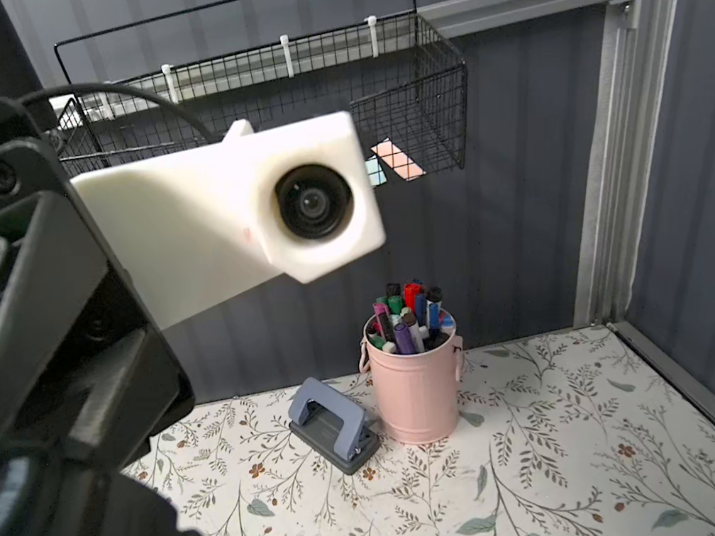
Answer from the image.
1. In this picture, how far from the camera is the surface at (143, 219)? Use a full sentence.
The surface at (143, 219) sits 12.6 cm from the camera.
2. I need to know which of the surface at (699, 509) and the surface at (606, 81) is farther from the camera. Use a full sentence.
Of the surface at (699, 509) and the surface at (606, 81), the one farther from the camera is the surface at (606, 81).
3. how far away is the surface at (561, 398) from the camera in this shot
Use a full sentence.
Seen from the camera, the surface at (561, 398) lies at a depth of 55.8 cm.
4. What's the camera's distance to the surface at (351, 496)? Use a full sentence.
The surface at (351, 496) has a depth from the camera of 47.0 cm.
